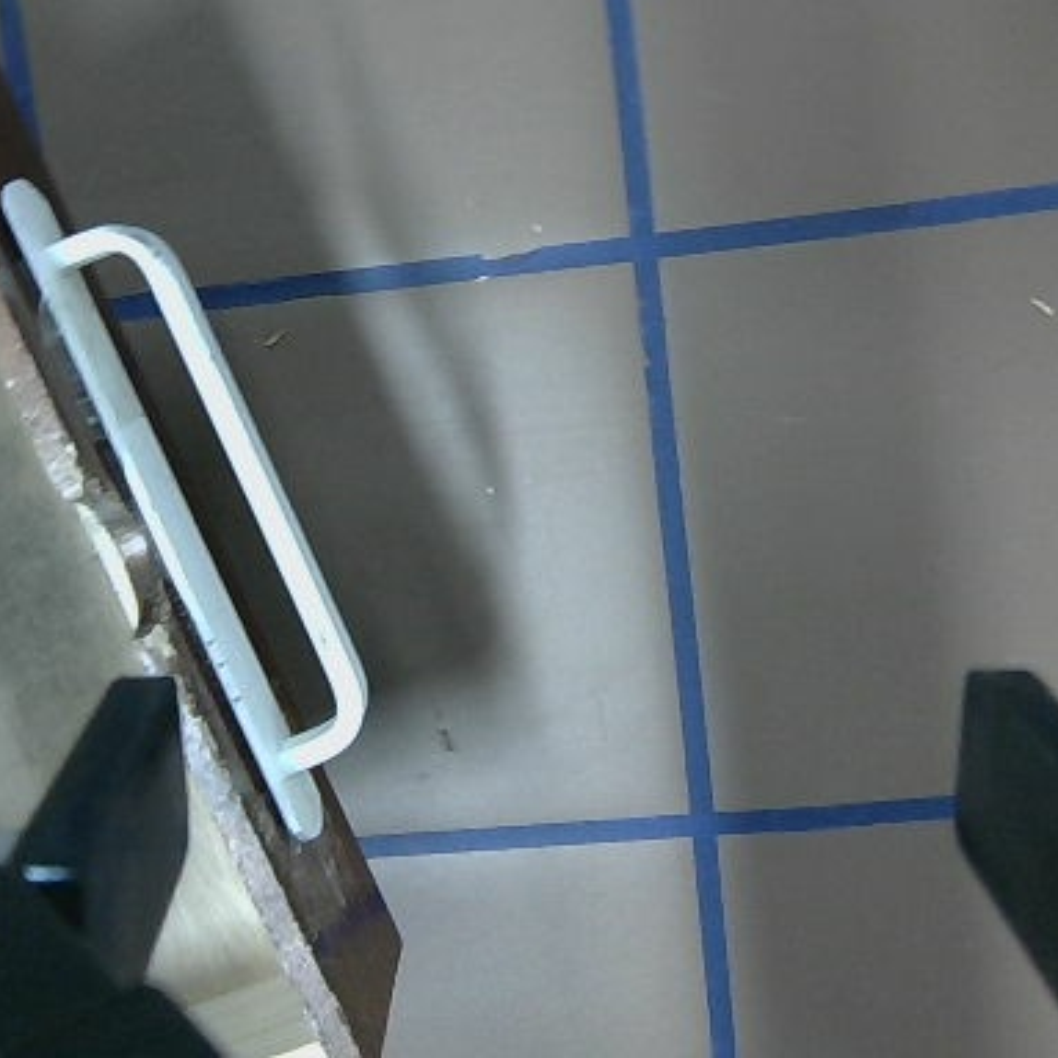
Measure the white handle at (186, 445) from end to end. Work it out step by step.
True span ≈ 16.2 cm
Endpoints: (89, 230), (328, 759)
Span in the image = sqrt((328 - 89)^2 + (759 - 230)^2) = 580 px
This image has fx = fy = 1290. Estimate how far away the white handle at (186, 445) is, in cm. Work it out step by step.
Distance from the camera = focal length * true span / span in the image = 1290 * 16.2 / 580 = 36.0 cm
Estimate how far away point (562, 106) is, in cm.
49.0
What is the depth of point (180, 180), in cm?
50.6
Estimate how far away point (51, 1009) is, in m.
0.08
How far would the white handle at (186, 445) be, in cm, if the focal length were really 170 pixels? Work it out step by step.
Distance from the camera = focal length * true span / span in the image = 170 * 16.2 / 580 = 4.7 cm
